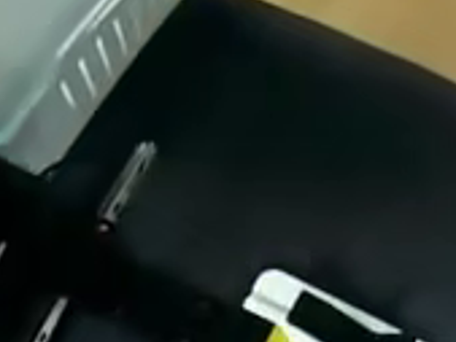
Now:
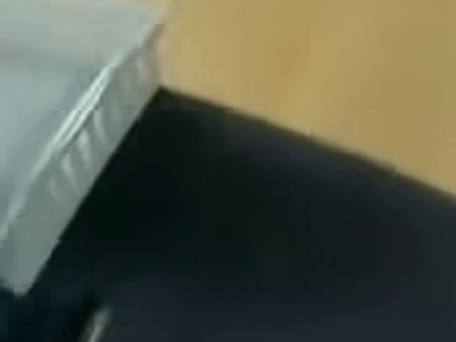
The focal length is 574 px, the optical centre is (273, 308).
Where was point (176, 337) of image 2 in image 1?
[206, 225]
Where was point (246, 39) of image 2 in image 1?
out of view
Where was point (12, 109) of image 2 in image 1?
[42, 0]
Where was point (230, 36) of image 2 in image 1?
out of view
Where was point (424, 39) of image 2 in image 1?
out of view
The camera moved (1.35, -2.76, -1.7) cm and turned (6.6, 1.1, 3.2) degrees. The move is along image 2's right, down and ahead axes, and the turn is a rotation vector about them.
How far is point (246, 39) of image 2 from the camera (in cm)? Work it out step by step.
In image 1: out of view, so can't triangulate
Depth ≈ 148.0 cm
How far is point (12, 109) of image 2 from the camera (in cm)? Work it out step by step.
In image 1: (42, 0)
Lens distortion: too large to triangulate
Depth ≈ 46.0 cm
